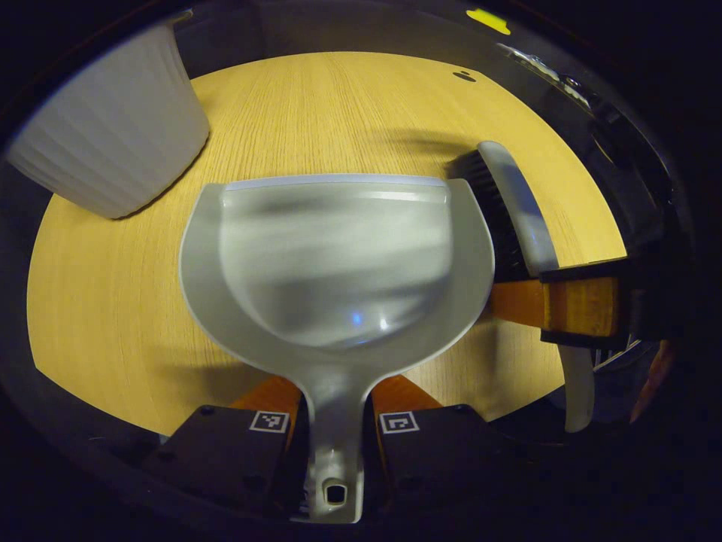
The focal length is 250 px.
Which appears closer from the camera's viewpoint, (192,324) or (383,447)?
(383,447)

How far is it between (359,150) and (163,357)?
0.936ft

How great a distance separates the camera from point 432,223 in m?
0.19

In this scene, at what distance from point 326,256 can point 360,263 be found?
2.6 centimetres

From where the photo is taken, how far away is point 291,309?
165 mm

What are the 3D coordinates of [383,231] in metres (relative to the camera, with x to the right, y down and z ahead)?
(0.018, -0.035, 0.185)

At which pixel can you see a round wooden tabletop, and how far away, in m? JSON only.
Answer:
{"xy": [319, 112], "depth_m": 0.225}

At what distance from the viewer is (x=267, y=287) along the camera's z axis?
0.17m

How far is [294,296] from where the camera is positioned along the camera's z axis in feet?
0.55

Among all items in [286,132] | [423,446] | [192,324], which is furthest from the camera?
[286,132]

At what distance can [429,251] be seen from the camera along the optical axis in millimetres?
185

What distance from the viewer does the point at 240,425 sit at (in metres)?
0.07

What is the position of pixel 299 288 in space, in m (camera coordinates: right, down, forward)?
(-0.045, 0.015, 0.171)

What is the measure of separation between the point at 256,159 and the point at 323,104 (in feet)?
0.43

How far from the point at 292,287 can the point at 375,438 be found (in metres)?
0.13

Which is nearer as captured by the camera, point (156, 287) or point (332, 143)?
point (156, 287)

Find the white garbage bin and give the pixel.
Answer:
(113, 135)

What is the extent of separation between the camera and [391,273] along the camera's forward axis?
0.18 m

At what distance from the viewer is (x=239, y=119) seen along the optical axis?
21.1 centimetres
